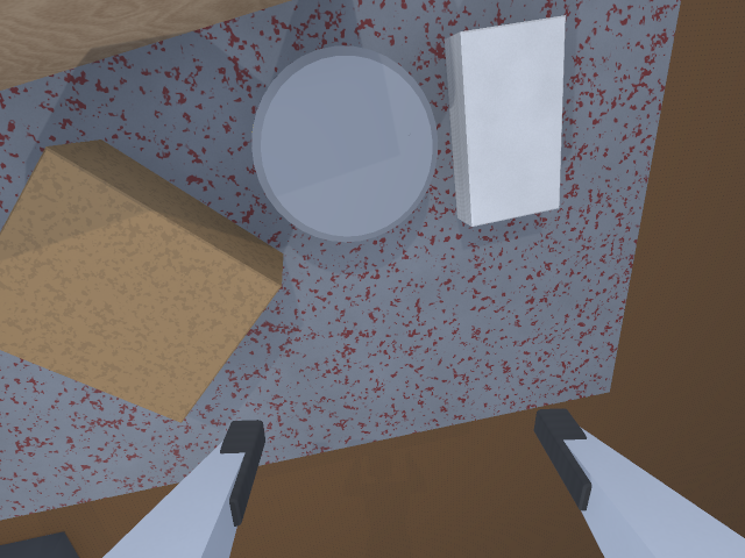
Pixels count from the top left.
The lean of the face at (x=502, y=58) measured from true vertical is 90°.
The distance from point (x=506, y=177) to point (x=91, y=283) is 200mm.
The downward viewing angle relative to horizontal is 65°.
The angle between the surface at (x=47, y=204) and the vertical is 90°.
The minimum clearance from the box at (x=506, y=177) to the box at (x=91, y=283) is 103mm.
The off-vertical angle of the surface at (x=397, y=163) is 90°.
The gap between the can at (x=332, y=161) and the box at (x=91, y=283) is 23mm.
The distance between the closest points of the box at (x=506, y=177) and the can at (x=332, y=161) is 18mm.
